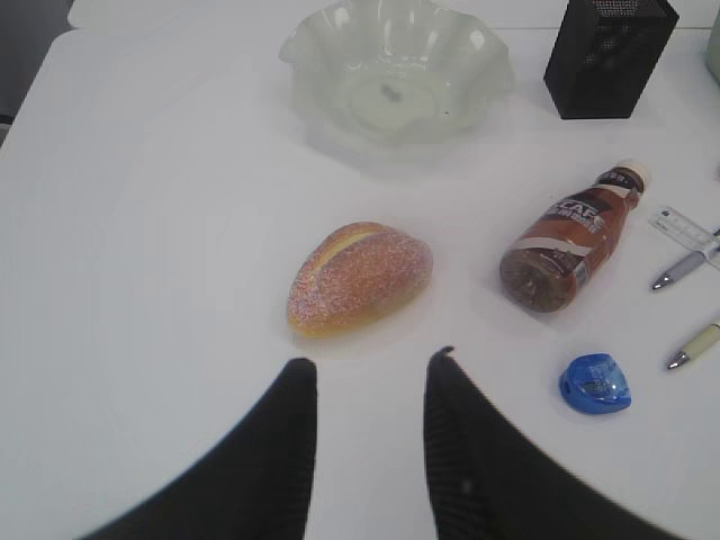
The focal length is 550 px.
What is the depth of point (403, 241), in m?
0.38
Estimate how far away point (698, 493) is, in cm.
34.0
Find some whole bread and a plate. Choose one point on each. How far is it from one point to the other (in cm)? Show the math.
Whole bread: pixel (358, 278), depth ≈ 35.5 cm
Plate: pixel (396, 68), depth ≈ 59.0 cm
Difference in the image plane ≈ 21.6 cm
Depth difference = 59.0 − 35.5 = 23.5 cm
Distance = √(difference in the image plane² + depth difference²) = √(21.6² + 23.5²) = 31.9 cm
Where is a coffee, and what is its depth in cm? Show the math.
Position in the image: (574, 239)
Edges: (550, 207), (605, 261)
Size in the image = √((605 − 550)² + (261 − 207)²) = 77 px
Actual size ≈ 5.4 cm
Depth = focal length × actual size ÷ size in the image = 550 × 5.4 ÷ 77 = 38.6 cm
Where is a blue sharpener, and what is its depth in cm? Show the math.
Position in the image: (595, 381)
Edges: (560, 395), (625, 376)
Size in the image = √((625 − 560)² + (395 − 376)²) = 68 px
Actual size ≈ 4.4 cm
Depth = focal length × actual size ÷ size in the image = 550 × 4.4 ÷ 68 = 35.6 cm
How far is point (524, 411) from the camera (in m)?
0.37
